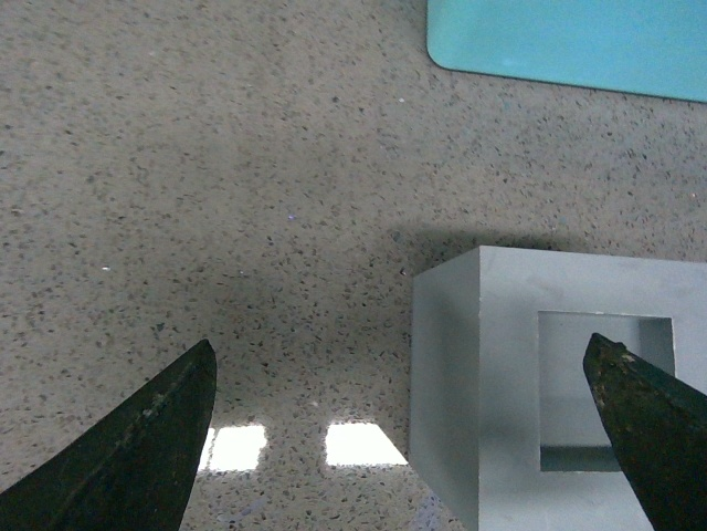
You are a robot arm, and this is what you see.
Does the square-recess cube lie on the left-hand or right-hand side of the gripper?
The answer is right.
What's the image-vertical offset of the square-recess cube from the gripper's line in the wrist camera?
Should be 1.8 inches down.
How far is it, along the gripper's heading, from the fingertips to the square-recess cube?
That'd be 0.4 inches.
